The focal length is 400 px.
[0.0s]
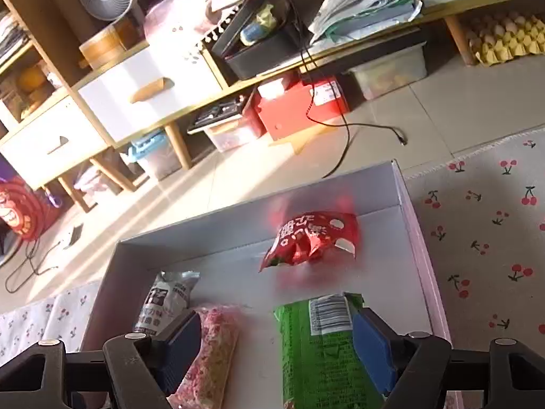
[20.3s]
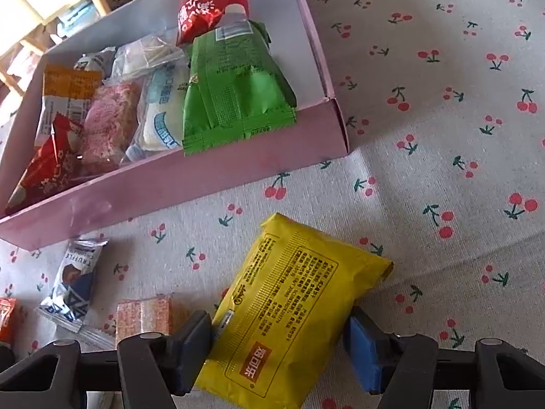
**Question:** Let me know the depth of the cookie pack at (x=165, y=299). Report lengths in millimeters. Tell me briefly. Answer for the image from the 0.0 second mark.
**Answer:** Close to 286 millimetres.

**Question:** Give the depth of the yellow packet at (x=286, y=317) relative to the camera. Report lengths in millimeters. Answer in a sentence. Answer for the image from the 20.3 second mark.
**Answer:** It's 128 millimetres away.

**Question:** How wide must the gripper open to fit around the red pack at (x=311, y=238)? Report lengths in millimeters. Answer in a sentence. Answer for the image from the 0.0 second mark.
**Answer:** I'd estimate 36 millimetres.

